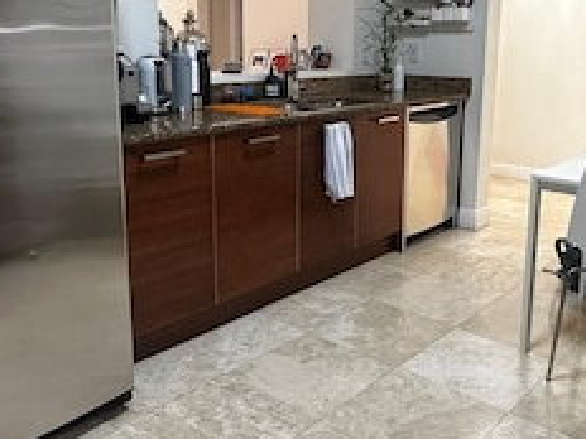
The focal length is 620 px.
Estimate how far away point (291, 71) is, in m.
3.630
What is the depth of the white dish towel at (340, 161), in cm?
293.1
